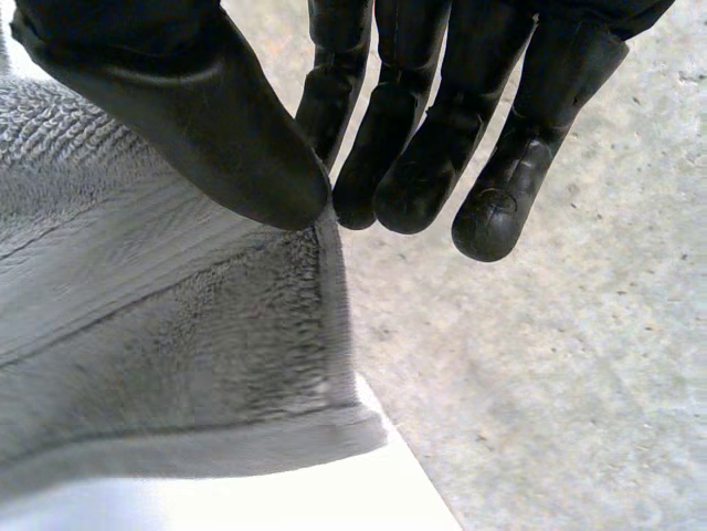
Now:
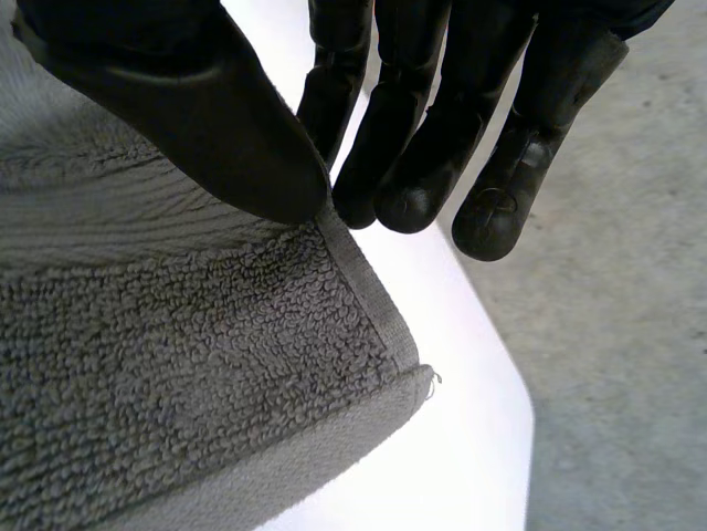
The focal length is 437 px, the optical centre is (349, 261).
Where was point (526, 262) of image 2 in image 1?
[486, 480]
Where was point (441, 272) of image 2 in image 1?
[408, 499]
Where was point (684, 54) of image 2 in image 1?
[571, 315]
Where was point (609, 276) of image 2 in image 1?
[559, 494]
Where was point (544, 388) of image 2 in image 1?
out of view
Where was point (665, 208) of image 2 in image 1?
[590, 434]
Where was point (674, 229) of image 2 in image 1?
[603, 453]
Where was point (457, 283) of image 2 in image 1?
[426, 505]
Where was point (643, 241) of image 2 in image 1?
[580, 463]
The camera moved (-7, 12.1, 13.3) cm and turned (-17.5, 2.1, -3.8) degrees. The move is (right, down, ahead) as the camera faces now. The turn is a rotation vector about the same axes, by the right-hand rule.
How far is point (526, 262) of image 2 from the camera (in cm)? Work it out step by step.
In image 1: (486, 480)
Lens distortion: small
Corrected for the turn = (486, 480) rotated by (17.5, -2.1, 3.8) degrees = (447, 337)
Shift in x = 447 - 526 = -79 px
Pixels from centre = 447 - 349 = 98 px
Depth = (focal length * move right - pixels from centre * move ahead) / shift = (437 * (-7) - 98 * 13.3) / (-79) = (-3059 - 1303.4) / (-79) = -4362.4 / (-79) = 55.2 cm
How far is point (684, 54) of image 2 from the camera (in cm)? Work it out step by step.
In image 1: (571, 315)
Lens distortion: small
Corrected for the turn = (571, 315) rotated by (17.5, -2.1, 3.8) degrees = (552, 195)
Shift in y = 195 - 54 = 141 px
Pixels from centre = 195 - 261 = -66 px
Depth = (focal length * move down - pixels from centre * move ahead) / shift = (437 * 12.1 - (-66) * 13.3) / 141 = (5287.7 - (-877.8)) / 141 = 6165.5 / 141 = 43.7 cm
